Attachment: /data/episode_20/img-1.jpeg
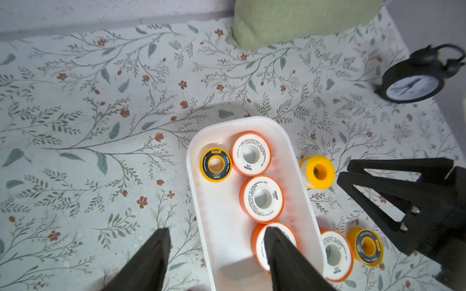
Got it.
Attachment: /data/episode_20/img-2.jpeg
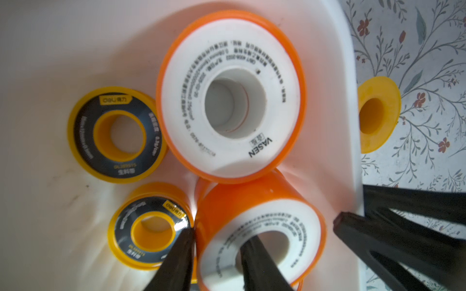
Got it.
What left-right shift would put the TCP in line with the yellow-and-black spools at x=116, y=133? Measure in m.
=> left 0.068 m
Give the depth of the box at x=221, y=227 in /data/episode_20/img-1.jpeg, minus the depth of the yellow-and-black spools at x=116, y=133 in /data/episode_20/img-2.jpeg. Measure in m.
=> 0.162 m
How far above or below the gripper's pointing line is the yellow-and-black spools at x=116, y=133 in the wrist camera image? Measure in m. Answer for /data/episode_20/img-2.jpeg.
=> up 0.046 m
